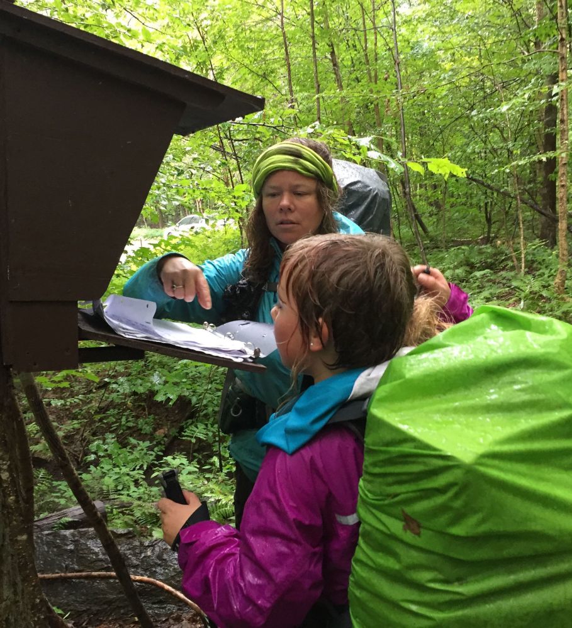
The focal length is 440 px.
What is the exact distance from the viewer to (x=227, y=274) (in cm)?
197

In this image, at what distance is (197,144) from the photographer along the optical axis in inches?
185

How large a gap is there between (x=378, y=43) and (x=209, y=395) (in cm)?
825

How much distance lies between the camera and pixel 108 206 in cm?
109

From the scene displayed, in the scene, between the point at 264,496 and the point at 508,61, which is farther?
the point at 508,61

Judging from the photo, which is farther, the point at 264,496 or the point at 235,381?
the point at 235,381

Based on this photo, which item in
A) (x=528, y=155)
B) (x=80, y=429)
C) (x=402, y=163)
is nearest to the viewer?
(x=402, y=163)

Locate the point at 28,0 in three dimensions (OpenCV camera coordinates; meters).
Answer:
(-2.03, -2.48, 3.45)

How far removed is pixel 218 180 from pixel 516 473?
5083mm

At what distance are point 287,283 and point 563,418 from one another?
0.72m

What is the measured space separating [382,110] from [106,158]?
8.73 m

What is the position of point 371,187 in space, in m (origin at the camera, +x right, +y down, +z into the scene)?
(0.56, -0.83, 2.88)

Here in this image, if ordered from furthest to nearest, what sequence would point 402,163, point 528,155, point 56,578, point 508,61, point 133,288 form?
point 528,155
point 508,61
point 402,163
point 56,578
point 133,288

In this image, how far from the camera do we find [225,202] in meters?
4.39

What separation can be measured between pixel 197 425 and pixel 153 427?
653mm

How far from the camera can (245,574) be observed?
1.04m

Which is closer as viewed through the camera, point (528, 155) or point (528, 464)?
point (528, 464)

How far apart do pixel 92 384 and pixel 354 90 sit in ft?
19.1

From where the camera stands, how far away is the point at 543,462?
73 cm

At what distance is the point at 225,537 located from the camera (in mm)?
1192

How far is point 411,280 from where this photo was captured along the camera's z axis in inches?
50.3

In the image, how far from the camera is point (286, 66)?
23.7 ft

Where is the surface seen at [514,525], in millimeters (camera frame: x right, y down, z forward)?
(376, 348, 721)
